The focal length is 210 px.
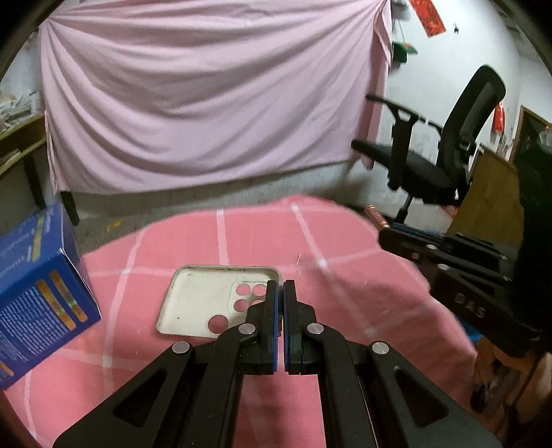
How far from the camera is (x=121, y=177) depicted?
2.428ft

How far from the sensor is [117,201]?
0.881m

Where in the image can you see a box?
(38, 285)

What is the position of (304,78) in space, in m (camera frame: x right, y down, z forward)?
(0.126, -0.695, 0.767)

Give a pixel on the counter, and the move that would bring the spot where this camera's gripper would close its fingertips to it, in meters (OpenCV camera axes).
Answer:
(309,241), offset (0.040, -0.025, 0.119)

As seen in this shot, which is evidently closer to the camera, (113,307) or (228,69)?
(113,307)

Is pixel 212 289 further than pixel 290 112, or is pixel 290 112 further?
pixel 290 112

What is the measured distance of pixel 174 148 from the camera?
782 millimetres

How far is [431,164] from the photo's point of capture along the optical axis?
2.349ft

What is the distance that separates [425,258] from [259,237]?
0.174 m

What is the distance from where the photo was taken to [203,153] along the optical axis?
2.780 feet

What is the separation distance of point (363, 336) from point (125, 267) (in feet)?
0.746

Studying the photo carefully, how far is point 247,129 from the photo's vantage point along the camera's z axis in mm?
853

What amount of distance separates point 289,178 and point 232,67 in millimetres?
653

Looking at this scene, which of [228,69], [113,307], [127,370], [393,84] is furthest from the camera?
[393,84]

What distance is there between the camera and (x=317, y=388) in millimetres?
108

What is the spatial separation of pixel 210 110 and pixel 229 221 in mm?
735

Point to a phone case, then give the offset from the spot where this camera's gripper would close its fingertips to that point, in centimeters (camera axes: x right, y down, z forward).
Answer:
[214,303], offset (-4.1, 1.3, 0.0)

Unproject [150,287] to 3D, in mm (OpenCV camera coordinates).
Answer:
(-112, 49, 160)

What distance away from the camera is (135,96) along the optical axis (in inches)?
22.86
